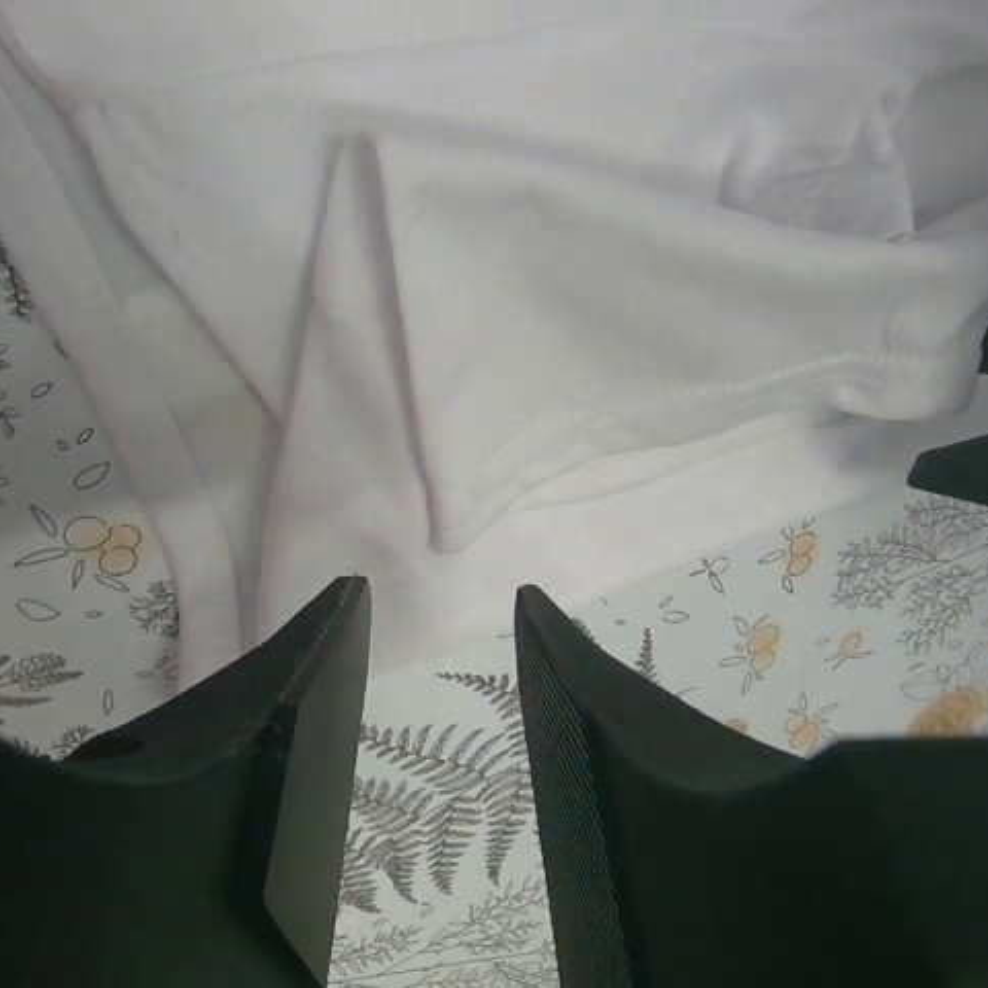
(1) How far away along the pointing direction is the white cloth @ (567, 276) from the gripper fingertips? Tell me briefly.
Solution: Close to 0.068 metres.
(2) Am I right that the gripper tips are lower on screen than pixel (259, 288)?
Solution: Yes.
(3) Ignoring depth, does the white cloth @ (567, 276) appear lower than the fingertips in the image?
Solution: No.
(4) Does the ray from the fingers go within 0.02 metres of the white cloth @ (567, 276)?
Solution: No.
